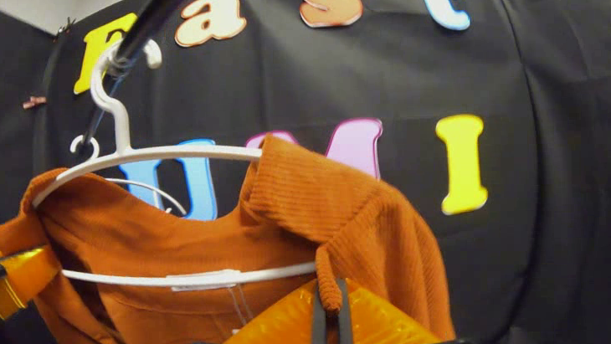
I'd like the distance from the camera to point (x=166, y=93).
64.6 cm

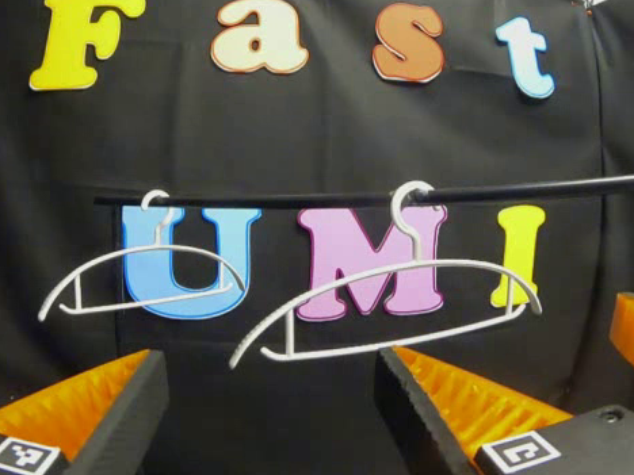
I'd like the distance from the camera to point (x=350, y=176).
98.2 cm

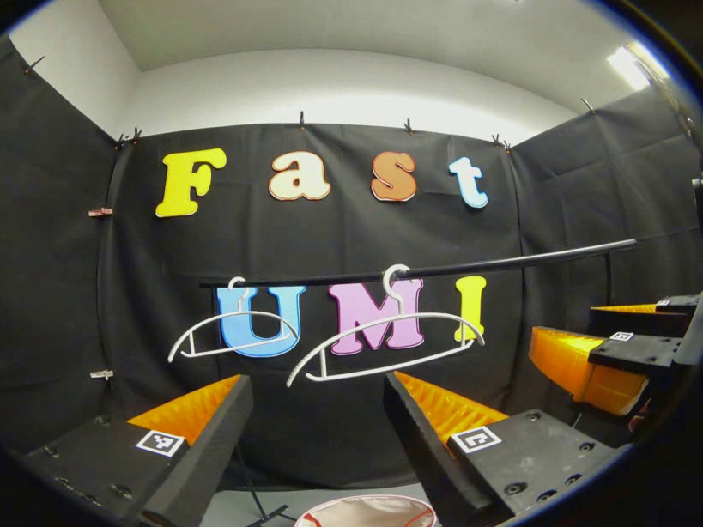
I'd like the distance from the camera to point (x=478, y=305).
104.2 cm

